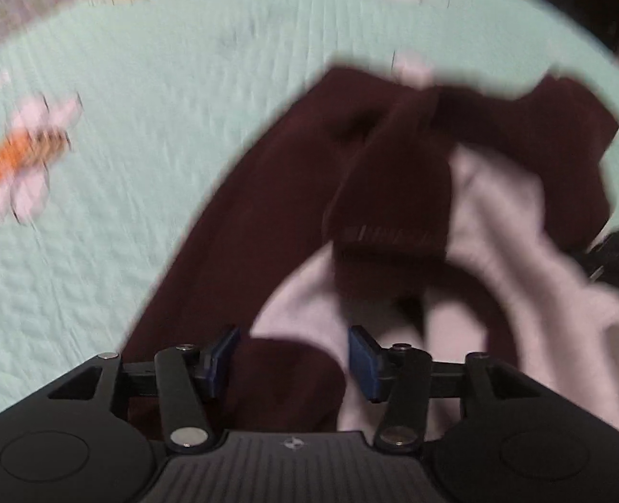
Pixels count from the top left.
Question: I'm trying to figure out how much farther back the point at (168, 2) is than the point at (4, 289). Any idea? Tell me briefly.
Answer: It's 186 mm farther away.

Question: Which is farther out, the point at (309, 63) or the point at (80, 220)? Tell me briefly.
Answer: The point at (309, 63), I'd say.

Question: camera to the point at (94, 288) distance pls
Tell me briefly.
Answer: About 187 mm.

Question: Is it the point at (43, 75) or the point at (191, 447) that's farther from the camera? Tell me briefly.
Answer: I think the point at (43, 75).

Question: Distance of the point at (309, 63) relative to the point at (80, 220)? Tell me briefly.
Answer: Straight line: 233 mm.

